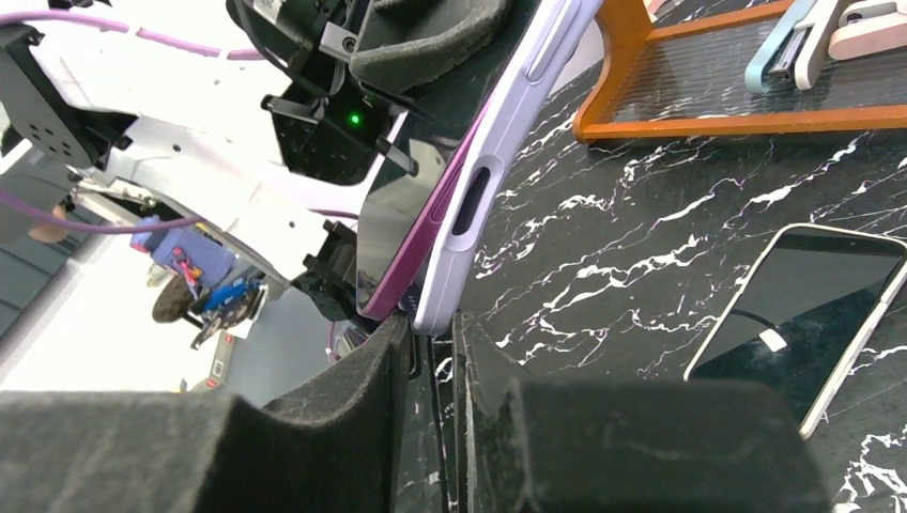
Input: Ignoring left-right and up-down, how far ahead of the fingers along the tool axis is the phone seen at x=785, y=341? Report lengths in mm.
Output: 66mm
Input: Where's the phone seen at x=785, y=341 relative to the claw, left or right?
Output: Right
